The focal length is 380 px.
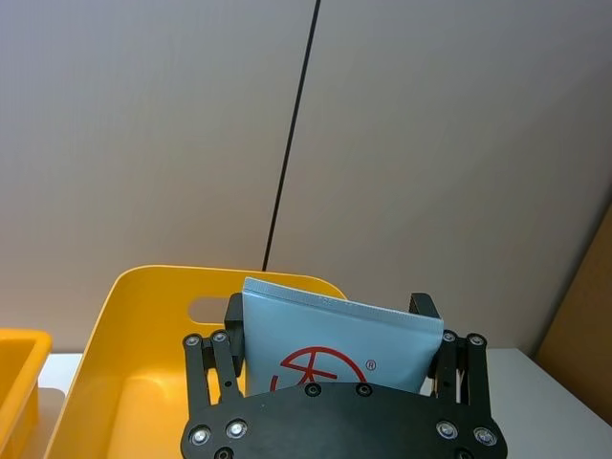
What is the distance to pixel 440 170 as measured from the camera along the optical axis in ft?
1.360

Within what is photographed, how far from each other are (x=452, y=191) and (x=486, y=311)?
200 millimetres

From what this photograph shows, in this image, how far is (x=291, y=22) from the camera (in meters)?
0.321

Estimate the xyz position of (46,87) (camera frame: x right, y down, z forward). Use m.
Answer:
(-0.204, -0.111, 0.290)

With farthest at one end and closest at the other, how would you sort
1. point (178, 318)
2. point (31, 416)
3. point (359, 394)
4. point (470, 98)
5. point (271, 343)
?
point (470, 98)
point (178, 318)
point (31, 416)
point (271, 343)
point (359, 394)

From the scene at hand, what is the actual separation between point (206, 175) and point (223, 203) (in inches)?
1.24

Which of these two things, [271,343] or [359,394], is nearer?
[359,394]

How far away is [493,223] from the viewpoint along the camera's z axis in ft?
1.520

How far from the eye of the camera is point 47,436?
291 millimetres

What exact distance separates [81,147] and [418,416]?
324 mm

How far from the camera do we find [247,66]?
1.064 ft

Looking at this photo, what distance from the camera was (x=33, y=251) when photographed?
33.3cm

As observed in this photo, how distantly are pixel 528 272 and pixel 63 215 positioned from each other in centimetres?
55.5

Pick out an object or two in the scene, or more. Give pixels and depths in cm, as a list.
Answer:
- blue tube (367, 334): 14.4 cm

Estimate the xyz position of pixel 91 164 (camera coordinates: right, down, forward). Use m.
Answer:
(-0.185, -0.055, 0.319)

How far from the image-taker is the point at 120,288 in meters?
0.306

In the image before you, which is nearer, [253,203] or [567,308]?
[253,203]

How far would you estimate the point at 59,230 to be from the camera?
33.2cm
